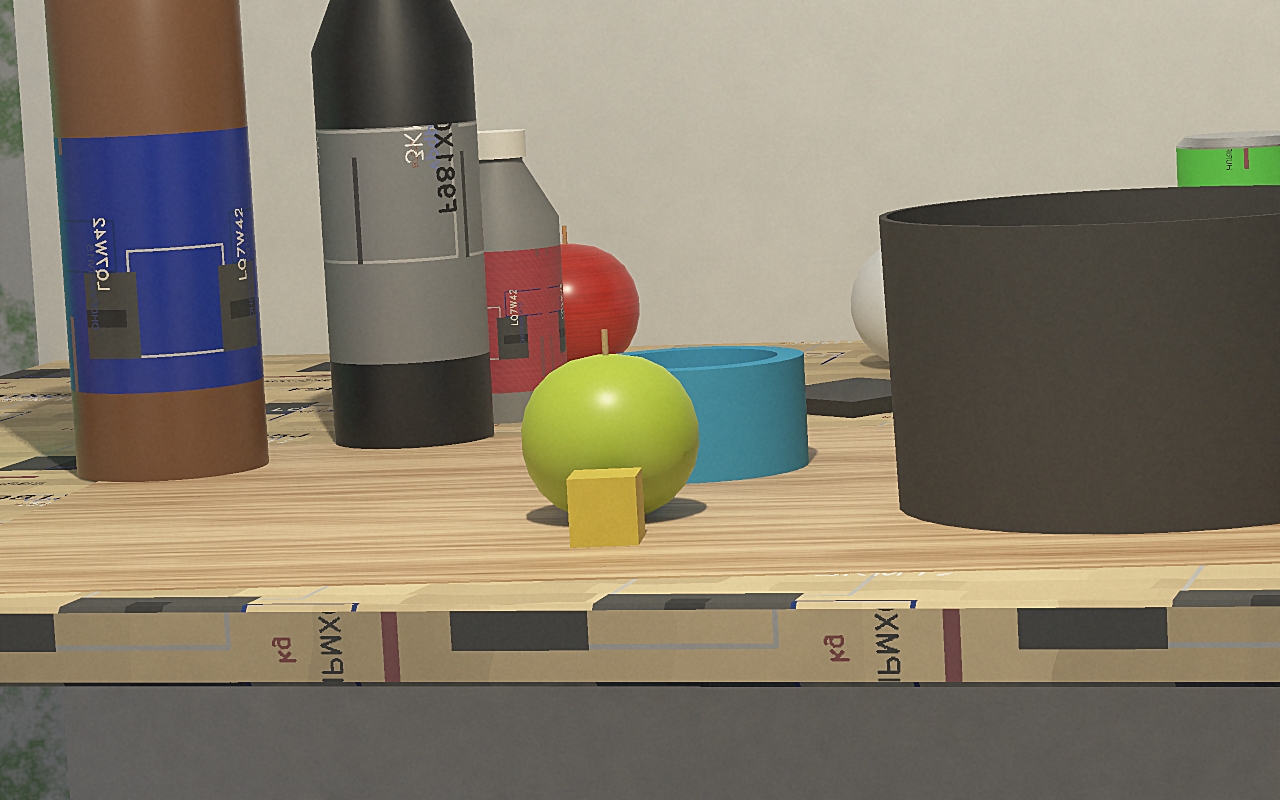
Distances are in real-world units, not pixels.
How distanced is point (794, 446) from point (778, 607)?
1.090ft

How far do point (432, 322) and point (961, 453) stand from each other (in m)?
0.405

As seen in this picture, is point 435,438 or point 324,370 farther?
point 324,370

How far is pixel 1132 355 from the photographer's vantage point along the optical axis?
4.539ft

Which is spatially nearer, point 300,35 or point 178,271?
point 178,271

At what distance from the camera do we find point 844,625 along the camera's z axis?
128.2 cm

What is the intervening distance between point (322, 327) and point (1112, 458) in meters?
0.936

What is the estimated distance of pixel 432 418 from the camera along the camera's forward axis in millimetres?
1766

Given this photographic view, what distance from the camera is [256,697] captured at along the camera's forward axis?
2.292 meters

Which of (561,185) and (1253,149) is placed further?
(561,185)

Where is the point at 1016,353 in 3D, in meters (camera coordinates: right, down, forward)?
(0.140, -0.017, 1.400)

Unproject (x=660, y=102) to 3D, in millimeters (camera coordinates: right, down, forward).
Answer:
(12, -172, 2178)

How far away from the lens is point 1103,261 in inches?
54.36

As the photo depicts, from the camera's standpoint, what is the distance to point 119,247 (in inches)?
66.29

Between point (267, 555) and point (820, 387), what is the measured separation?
1.561 feet

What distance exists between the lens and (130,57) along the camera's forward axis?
5.488 feet

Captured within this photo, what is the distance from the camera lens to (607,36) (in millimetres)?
2182

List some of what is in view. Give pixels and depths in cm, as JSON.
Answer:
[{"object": "block", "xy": [605, 507], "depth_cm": 142.9}]
